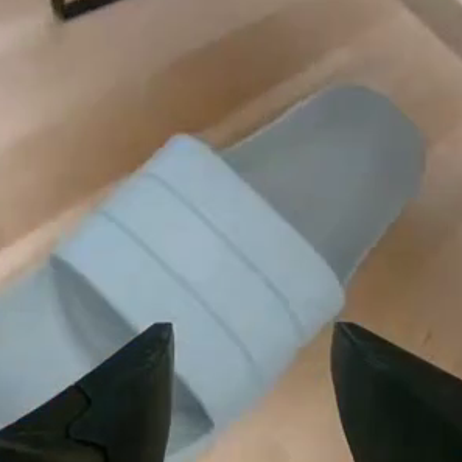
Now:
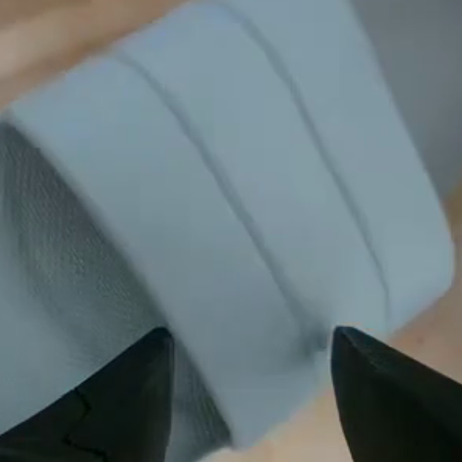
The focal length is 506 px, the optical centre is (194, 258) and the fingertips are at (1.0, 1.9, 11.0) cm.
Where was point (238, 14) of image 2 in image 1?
[159, 179]
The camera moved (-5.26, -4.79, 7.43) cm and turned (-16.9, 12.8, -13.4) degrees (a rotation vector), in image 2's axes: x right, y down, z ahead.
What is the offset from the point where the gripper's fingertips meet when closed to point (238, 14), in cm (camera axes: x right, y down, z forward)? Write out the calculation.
Match in image 1: (159, 179)
Lens distortion: small
With the camera's turn undone = (159, 179) rotated by (16.9, -12.8, 13.4) degrees = (74, -14)
Shift in x = 74 - 238 = -164 px
Pixels from centre = 74 - 194 = -120 px
Depth = (focal length × move right - pixels from centre × move ahead) / shift = (506 × (-5.26) - (-120) × 7.43) / (-164) = (-2661.56 - (-891.6)) / (-164) = -1769.96 / (-164) = 10.8 cm
Right of the camera = (x - centre x) × depth / focal length = (238 - 194) × 10.8 / 506 = 0.9 cm
Down from the camera = (y - centre y) × depth / focal length = (14 - 258) × 10.8 / 506 = -5.2 cm
From the fingertips = (right, down, depth) - fingertips = (0.9, -5.2, 10.8) - (1.0, 1.9, 11.0) = (-0.1, -7.1, -0.2) cm
Is that point where the fingertips would close? no
